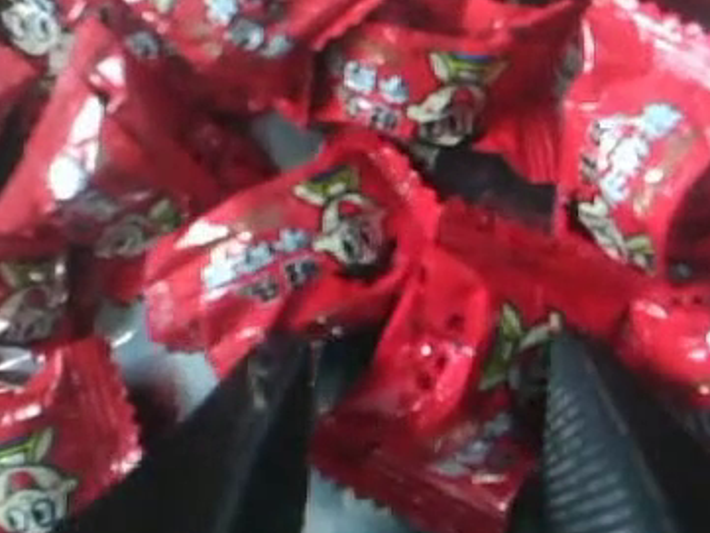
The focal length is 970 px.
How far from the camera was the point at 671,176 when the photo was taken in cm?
11.1

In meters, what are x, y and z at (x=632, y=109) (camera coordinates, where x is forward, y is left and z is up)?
(0.114, -0.033, 0.019)

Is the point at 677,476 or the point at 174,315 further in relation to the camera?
the point at 174,315

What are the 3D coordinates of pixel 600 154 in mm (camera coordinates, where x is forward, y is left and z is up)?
(114, -30, 13)

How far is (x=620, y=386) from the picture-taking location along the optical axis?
0.334 feet

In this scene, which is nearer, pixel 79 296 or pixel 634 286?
pixel 634 286

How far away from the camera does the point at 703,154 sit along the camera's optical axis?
4.31 inches

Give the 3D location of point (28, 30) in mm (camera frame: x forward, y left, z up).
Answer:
(131, 43, 32)

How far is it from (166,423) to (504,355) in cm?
5.5

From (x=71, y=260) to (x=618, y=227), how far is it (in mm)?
76

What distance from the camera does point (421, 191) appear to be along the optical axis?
12.8 cm

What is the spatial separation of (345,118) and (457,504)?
0.051 meters

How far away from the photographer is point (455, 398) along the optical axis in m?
0.118

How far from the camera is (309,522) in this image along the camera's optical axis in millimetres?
145

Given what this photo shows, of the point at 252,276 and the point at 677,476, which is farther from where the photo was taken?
the point at 252,276

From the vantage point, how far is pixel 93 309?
147 millimetres

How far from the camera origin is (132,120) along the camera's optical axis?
0.402 ft

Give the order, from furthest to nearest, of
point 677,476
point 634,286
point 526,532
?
point 526,532 → point 634,286 → point 677,476

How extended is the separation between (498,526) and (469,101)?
0.054m

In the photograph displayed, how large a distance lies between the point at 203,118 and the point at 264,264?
2.5 cm

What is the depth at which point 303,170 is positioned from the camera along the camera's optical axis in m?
0.127

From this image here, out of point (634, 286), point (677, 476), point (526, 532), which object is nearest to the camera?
point (677, 476)

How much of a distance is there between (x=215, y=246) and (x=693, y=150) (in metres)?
0.059
